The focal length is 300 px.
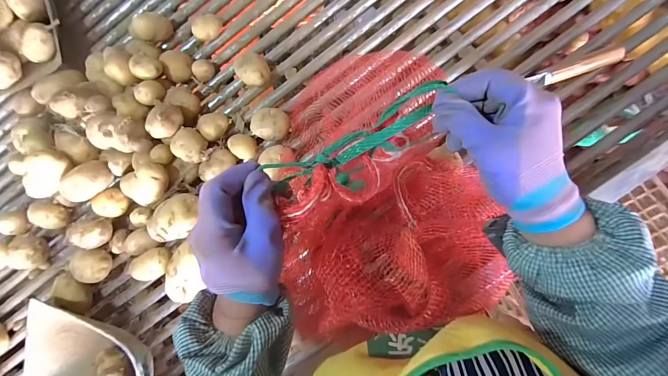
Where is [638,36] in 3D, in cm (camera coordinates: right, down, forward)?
(46.3, -23.0, 46.3)

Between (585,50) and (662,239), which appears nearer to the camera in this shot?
(585,50)

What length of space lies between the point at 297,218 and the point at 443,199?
0.20 metres

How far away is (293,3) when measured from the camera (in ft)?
1.78

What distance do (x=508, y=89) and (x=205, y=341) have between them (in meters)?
0.31

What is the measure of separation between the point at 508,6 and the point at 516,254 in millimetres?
421

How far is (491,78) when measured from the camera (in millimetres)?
232

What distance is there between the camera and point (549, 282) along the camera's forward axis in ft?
0.81

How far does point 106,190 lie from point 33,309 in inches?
8.22

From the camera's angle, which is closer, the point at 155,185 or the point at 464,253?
the point at 464,253

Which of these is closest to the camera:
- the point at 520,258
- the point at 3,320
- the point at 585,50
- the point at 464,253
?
the point at 520,258

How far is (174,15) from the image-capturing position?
0.57 meters

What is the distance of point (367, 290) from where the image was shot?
0.29m

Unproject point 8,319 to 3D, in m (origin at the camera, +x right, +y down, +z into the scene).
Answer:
(-0.613, 0.247, 0.572)

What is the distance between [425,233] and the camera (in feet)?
1.08

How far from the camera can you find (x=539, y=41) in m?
0.47

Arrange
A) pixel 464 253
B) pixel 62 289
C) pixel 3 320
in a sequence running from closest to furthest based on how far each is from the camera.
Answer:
pixel 464 253 < pixel 62 289 < pixel 3 320

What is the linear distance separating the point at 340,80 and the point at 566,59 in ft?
1.12

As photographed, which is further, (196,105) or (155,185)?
(196,105)

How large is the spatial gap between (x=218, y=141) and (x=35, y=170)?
274 millimetres

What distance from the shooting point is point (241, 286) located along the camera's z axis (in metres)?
0.24

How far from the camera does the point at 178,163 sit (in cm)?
49.8

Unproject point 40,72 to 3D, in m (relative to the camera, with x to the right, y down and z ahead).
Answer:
(-0.516, -0.202, 0.534)
